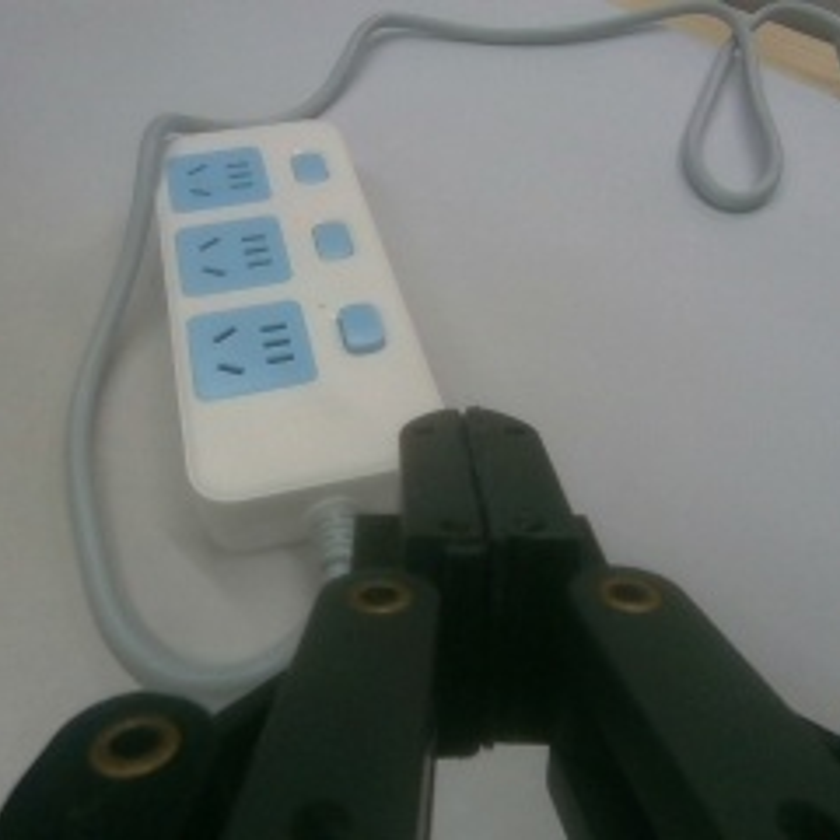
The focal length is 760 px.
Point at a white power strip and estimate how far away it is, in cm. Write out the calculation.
Position in the image: (299, 358)
Endpoints: (172, 348), (408, 318)
Span in the image = √((408 − 172)² + (348 − 318)²) = 238 px
Physical span ≈ 6.9 cm
Distance = focal length × physical span / span in the image = 760 × 6.9 / 238 = 22.0 cm
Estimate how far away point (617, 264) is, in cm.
28.6
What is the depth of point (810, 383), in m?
0.25
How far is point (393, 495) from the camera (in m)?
0.20
